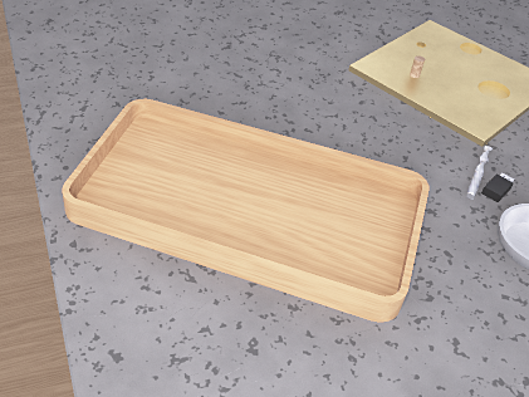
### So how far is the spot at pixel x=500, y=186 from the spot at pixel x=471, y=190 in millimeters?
32

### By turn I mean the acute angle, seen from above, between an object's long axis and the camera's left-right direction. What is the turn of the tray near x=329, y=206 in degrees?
18

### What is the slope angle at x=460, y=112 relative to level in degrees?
0

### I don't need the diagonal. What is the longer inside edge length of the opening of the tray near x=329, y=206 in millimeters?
315

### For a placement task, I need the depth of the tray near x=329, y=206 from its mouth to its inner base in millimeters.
22

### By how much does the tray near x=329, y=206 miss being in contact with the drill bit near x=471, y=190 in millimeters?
50

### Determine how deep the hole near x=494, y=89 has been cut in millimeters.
7

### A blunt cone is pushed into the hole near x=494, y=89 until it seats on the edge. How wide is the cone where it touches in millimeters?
38

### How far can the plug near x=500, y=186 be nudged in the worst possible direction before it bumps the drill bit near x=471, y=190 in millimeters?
4

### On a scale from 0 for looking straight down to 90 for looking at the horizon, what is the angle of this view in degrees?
45

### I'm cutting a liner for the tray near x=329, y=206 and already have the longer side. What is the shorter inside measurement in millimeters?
162

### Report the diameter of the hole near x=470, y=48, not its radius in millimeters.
28

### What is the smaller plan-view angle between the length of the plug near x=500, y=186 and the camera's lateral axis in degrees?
50

